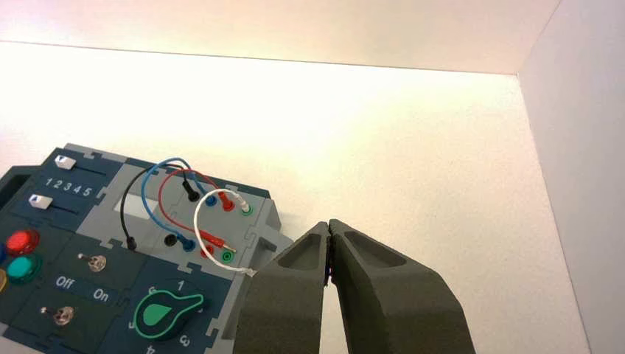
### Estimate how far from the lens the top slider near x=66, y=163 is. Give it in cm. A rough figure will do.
41

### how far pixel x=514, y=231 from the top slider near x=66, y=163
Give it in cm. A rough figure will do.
60

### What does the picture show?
A dark gripper points over a pale surface beside a panel with sliders, buttons, switches, a knob and coloured cables.

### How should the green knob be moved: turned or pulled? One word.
Turned

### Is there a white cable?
Yes, there is.

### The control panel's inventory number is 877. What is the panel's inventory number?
The panel's inventory number is 877.

